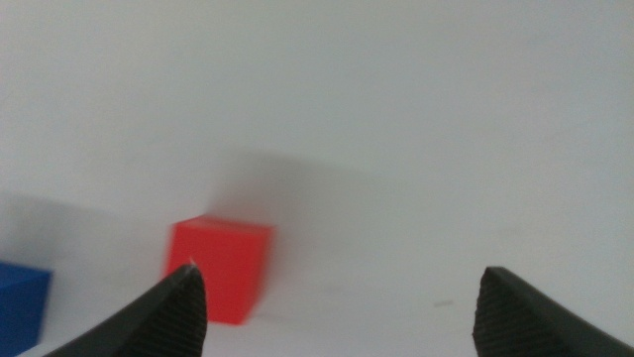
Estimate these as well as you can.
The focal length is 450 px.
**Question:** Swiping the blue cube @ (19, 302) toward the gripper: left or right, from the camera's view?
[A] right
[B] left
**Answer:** [A]

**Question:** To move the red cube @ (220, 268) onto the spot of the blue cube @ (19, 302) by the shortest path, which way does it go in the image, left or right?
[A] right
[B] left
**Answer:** [B]

